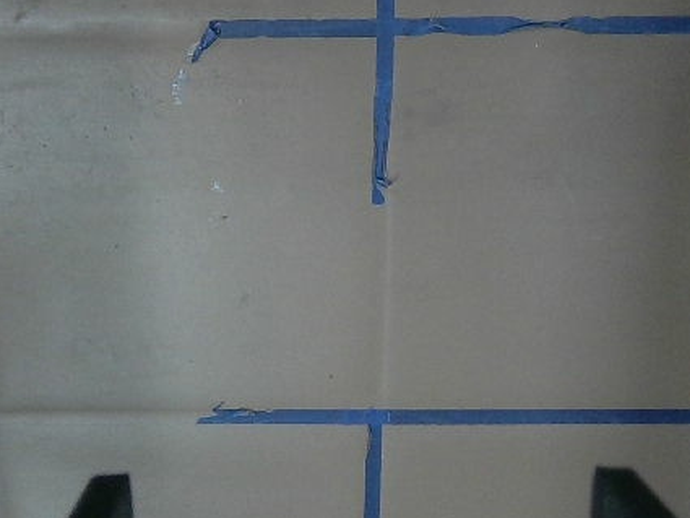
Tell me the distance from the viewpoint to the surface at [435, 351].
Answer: about 18.9 inches
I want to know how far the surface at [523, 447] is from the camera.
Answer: about 19.7 inches
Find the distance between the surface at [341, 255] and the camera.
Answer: about 18.1 inches
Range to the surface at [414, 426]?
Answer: about 19.4 inches
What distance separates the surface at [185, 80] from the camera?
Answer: about 16.7 inches
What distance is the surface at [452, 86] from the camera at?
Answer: about 17.1 inches
